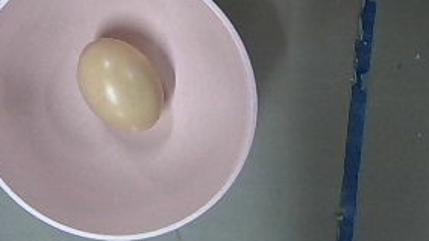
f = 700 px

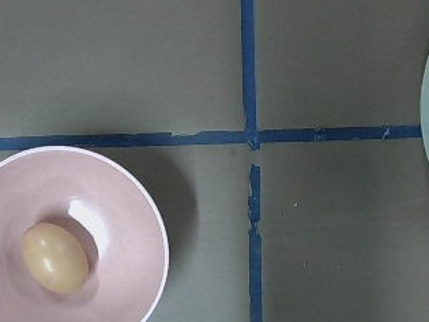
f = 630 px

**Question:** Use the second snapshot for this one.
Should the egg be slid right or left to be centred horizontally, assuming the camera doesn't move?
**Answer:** right

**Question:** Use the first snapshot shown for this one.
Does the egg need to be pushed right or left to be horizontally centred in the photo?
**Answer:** right

